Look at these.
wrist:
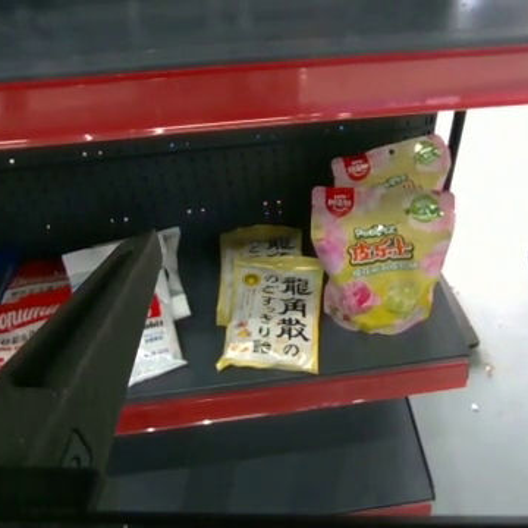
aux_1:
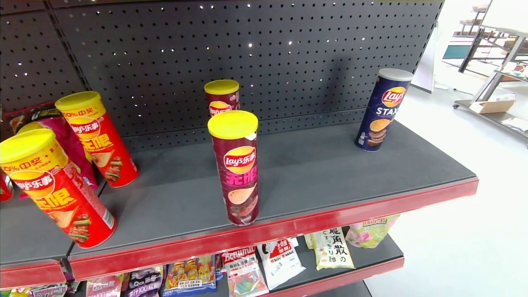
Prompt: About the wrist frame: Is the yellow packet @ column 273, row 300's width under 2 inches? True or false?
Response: false

